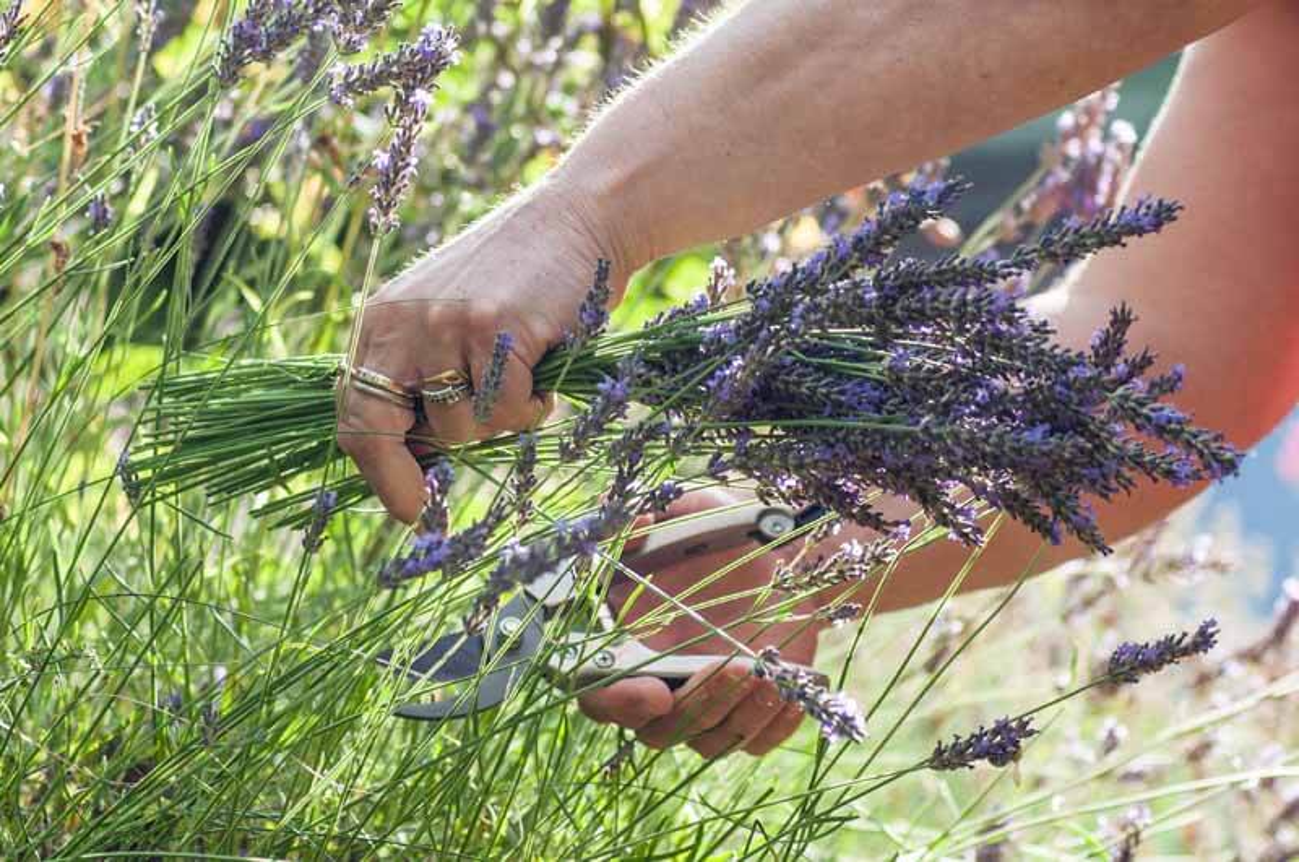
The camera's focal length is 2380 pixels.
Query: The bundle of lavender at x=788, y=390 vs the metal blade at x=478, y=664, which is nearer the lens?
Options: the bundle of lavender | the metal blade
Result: the bundle of lavender
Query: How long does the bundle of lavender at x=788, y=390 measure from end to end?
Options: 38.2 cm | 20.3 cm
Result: 38.2 cm
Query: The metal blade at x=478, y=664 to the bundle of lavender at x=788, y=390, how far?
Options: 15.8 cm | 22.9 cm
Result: 22.9 cm
